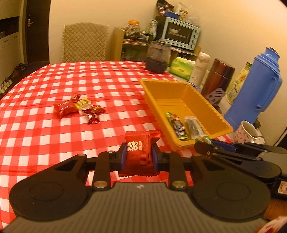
depth from camera for the red packet near (139, 152)
[inches] Digits only.
=> 5.3
Checking: how far is the surface at (150, 6) from my camera right now (inches)? Digits only.
=> 45.5
Need to know the nearer one: the surface at (64, 41) or the surface at (153, 44).
=> surface at (153, 44)
Is the camera more than 100 inches away from the surface at (133, 40)?
=> no
Can you tell me which is farther away, the surface at (185, 25) or the surface at (83, 86)?
=> surface at (185, 25)
Camera-to-surface at (213, 53) range (inches)? Digits only.
=> 44.4
